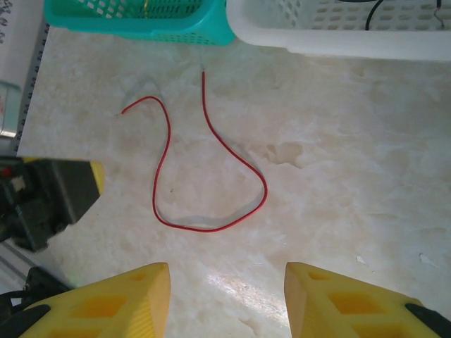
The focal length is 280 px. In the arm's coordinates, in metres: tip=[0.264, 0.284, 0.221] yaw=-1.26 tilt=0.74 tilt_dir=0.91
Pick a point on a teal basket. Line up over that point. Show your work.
Teal basket: at (182, 21)
Going straight down, the gripper lands at: (321, 231)
Error right in the image ≈ -0.094 m
Error up in the image ≈ 0.192 m
Image right, in the arm's axes = (cos(yaw), sin(yaw)) = (cos(-1.26), sin(-1.26)) = (0.306, -0.952)
Image up, in the arm's axes = (-sin(yaw), cos(yaw)) = (0.952, 0.306)
Move = error right × image right + error up × image up = -0.094 × (0.306, -0.952) + 0.192 × (0.952, 0.306) = (0.154, 0.148) m
New position = tip + move = (0.264, 0.284) + (0.154, 0.148) = (0.418, 0.432) m
Distance to move = √(0.154² + 0.148²) = 0.214 m
Lined up before the move (within 0.02 m)? 0.214 ≥ 0.02, so no
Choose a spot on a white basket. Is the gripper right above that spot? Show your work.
White basket: at (331, 34)
Going straight down, the gripper lands at: (321, 231)
Error right in the image ≈ 0.030 m
Error up in the image ≈ 0.142 m
Image right, in the arm's axes = (cos(yaw), sin(yaw)) = (cos(-1.26), sin(-1.26)) = (0.306, -0.952)
Image up, in the arm's axes = (-sin(yaw), cos(yaw)) = (0.952, 0.306)
Move = error right × image right + error up × image up = 0.030 × (0.306, -0.952) + 0.142 × (0.952, 0.306) = (0.144, 0.015) m
New position = tip + move = (0.264, 0.284) + (0.144, 0.015) = (0.408, 0.299) m
Distance to move = √(0.144² + 0.015²) = 0.145 m
Lined up (within 0.02 m)? 0.145 ≥ 0.02, so no
